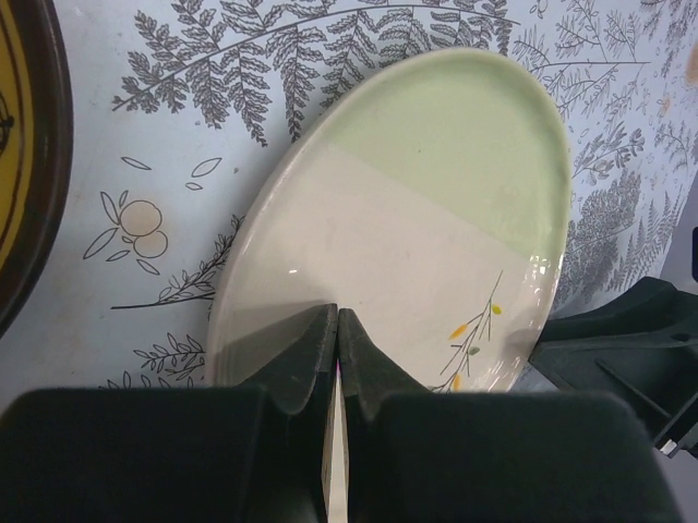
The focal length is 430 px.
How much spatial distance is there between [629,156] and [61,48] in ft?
1.122

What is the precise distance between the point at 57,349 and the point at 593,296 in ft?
1.212

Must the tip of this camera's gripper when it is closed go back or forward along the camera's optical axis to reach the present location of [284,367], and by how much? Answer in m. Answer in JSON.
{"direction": "back", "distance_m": 0.059}

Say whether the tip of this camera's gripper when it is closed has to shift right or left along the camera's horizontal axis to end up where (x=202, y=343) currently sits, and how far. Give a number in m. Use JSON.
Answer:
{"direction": "left", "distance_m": 0.042}

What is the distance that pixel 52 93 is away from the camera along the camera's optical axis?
7.7cm

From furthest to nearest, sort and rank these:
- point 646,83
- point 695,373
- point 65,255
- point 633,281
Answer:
point 633,281 → point 646,83 → point 695,373 → point 65,255

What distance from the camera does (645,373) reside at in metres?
0.238

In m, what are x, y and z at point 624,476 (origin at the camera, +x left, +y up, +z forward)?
(-0.020, -0.015, 0.030)

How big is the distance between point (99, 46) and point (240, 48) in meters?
0.034

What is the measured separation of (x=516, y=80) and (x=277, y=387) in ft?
0.518

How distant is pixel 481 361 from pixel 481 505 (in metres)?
0.229

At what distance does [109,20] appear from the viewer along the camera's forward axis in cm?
9.3

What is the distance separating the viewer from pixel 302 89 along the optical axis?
127 millimetres

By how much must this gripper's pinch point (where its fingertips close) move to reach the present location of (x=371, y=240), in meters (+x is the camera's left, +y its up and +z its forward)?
(-0.013, 0.027, 0.008)

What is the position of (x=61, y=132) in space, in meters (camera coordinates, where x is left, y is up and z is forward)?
(0.053, 0.025, 0.080)

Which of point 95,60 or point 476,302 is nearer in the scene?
point 95,60

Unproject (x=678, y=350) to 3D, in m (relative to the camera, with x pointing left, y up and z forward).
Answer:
(-0.188, -0.047, 0.234)

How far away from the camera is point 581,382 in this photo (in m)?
0.243

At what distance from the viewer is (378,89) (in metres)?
0.134

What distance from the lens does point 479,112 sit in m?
0.170

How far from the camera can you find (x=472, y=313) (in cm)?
22.0

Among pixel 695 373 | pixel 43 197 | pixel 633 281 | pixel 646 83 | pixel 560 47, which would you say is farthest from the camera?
pixel 633 281

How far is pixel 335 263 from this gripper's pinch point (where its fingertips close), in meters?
0.019

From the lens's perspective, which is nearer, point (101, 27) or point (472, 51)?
point (101, 27)

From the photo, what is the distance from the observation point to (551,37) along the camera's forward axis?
19.6cm

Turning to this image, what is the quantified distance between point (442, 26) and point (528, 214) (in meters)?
0.110

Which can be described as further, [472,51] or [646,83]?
[646,83]
